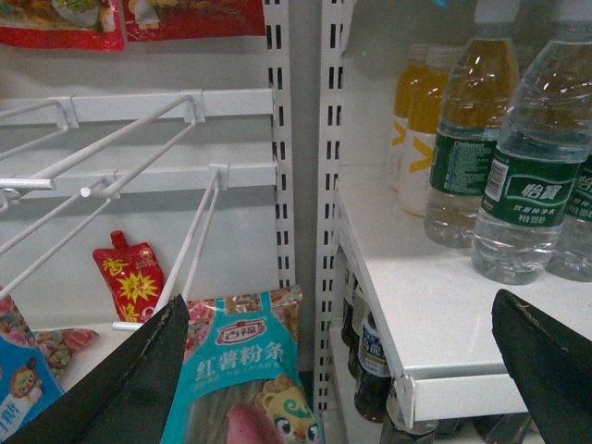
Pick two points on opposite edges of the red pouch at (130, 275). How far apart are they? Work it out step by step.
True span ≈ 8.9 cm
Edge pixels: (107, 286), (158, 264)
Span in the image = √((158 − 107)² + (286 − 264)²) = 56 px
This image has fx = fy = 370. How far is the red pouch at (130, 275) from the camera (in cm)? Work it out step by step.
Depth = focal length × true span ÷ span in the image = 370 × 8.9 ÷ 56 = 58.8 cm
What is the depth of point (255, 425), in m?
0.426
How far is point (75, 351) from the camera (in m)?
0.562
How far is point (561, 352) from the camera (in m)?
0.077
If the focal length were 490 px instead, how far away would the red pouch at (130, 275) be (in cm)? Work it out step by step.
Depth = focal length × true span ÷ span in the image = 490 × 8.9 ÷ 56 = 77.9 cm
